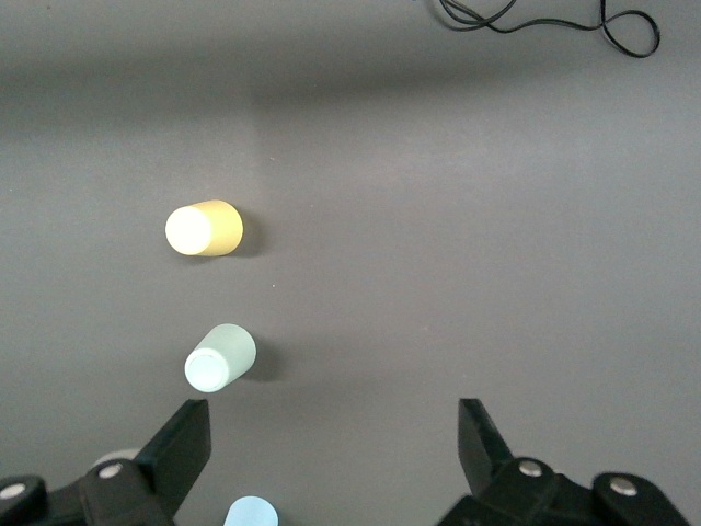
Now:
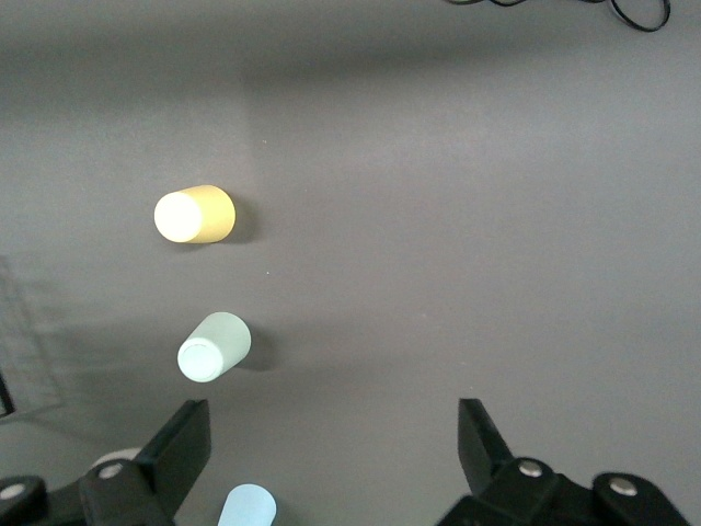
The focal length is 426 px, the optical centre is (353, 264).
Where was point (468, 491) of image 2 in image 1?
on the gripper
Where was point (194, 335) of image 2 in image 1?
[201, 346]
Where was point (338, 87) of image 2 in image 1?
[344, 107]
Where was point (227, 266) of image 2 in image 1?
[234, 279]
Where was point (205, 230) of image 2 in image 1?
[214, 243]
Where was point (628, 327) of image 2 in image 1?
[625, 340]
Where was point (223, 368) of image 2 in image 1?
[229, 379]
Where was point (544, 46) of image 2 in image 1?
[541, 70]
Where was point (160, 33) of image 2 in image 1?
[174, 55]
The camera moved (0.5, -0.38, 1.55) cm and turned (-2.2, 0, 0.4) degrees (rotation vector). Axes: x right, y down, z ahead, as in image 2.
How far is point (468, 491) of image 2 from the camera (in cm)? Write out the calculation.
Same point in image 1: it moves with the camera, so can't triangulate
Estimated depth ≈ 61.3 cm
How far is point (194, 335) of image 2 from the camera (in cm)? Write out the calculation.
Same point in image 1: (201, 346)
Lens distortion: small
With the camera's turn undone = (201, 346) rotated by (2.2, 0, -0.4) degrees = (203, 330)
Disparity in x = 203 - 194 = 9 px, too small to triangulate
Estimated depth ≈ 50.7 cm
